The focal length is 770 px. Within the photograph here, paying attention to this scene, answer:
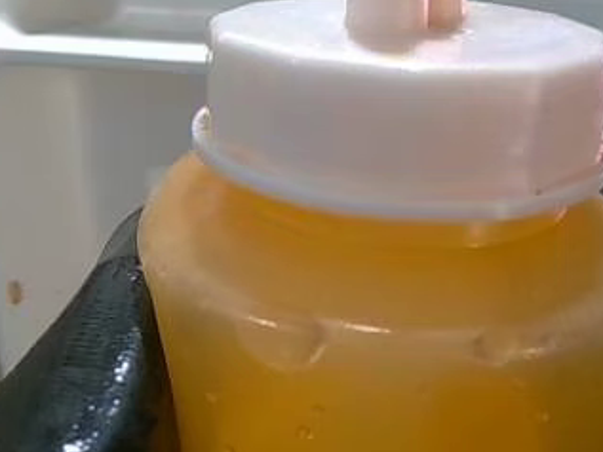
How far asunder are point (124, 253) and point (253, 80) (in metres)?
0.024

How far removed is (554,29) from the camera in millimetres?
67

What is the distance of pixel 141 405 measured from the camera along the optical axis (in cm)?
6.0

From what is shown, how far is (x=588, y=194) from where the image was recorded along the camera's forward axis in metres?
0.065

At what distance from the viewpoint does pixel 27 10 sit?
371mm

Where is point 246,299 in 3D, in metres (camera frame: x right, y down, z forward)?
(-0.004, 0.006, 0.061)

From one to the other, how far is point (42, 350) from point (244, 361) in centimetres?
1.7

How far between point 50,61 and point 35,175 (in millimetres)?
74

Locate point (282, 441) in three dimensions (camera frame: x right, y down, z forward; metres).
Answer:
(-0.001, 0.017, 0.062)

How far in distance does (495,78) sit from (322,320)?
2.2 centimetres

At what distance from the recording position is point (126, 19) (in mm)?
377

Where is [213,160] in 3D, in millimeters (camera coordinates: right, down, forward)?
(-7, -6, 65)

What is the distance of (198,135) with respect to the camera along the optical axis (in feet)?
0.225

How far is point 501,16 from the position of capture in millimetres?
70

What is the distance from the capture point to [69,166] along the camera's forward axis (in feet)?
1.423

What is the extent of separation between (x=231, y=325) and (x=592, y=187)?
0.033 metres

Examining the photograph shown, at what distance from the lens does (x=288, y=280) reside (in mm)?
61
